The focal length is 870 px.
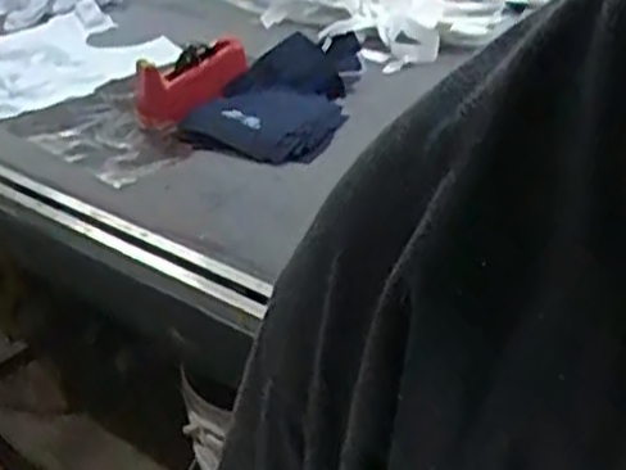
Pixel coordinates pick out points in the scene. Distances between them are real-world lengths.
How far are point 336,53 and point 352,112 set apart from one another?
204mm

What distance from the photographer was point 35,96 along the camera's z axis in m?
1.650

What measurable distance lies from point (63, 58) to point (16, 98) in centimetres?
21.5

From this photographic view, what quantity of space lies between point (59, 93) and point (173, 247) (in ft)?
2.499

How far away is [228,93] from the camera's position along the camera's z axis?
1455mm

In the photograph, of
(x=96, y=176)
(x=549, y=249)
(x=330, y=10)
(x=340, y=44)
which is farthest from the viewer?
(x=330, y=10)

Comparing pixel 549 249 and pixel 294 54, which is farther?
pixel 294 54

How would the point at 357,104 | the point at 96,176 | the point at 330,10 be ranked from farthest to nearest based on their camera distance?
the point at 330,10
the point at 357,104
the point at 96,176

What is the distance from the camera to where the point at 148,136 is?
1452 millimetres

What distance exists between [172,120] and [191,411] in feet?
1.609

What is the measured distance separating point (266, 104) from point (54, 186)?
37.3 cm

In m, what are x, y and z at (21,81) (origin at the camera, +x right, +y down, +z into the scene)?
(-0.582, -0.305, 1.720)

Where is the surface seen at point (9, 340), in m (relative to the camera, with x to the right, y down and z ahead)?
(-0.629, 0.220, 1.791)

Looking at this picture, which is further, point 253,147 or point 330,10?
point 330,10

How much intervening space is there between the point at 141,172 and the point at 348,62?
0.469 metres

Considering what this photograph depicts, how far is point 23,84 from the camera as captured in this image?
1711 mm

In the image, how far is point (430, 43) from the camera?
168.8 centimetres

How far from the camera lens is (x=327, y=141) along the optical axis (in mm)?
1382

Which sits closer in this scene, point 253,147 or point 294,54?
point 253,147

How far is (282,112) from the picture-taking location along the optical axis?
142.3cm

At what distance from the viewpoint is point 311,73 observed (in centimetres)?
153.8

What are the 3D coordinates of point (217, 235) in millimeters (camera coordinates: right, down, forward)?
(-127, 1, 1149)

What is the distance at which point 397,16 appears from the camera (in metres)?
1.780
